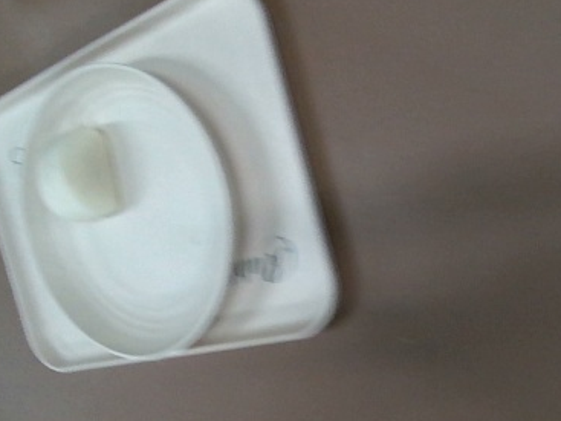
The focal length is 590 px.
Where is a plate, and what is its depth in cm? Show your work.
Pixel: (138, 271)
Edges: (129, 68), (129, 357)
Apparent size = 357 - 68 = 289 px
Real size ~ 20.6 cm
Depth = focal length * real size / apparent size = 590 * 20.6 / 289 = 42.1 cm
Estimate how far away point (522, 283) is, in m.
0.30
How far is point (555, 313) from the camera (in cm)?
29.5
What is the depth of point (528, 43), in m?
0.28
